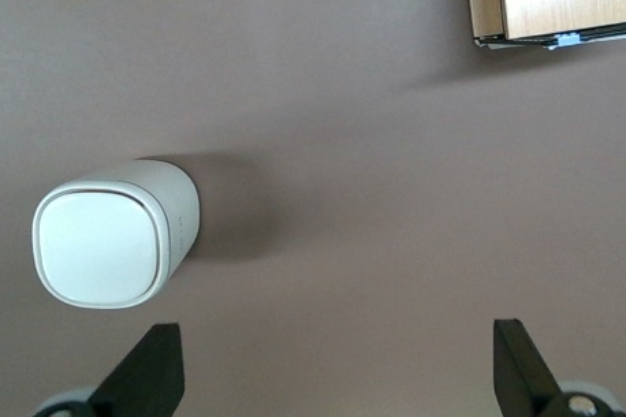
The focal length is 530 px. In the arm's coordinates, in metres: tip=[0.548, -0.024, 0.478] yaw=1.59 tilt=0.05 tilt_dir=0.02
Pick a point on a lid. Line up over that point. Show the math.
Lid: at (99, 246)
Where the gripper would land: (370, 108)
Gap right in the picture: about -0.263 m
Gap up in the picture: about -0.113 m
Picture right, in the arm's axes = (cos(yaw), sin(yaw)) = (cos(1.59), sin(1.59)) = (-0.019, 1.000)
Picture up, in the arm's axes = (-sin(yaw), cos(yaw)) = (-1.000, -0.019)
Move = gap right * picture right + gap up * picture up = -0.263 * (-0.019, 1.000) + (-0.113) * (-1.000, -0.019) = (0.118, -0.261) m
Target = tip + move = (0.548, -0.024) + (0.118, -0.261) = (0.666, -0.285) m
Distance to move = sqrt(0.118^2 + (-0.261)^2) = 0.286 m
Lined up before moving (within 0.02 m)? 0.286 >= 0.02, so no
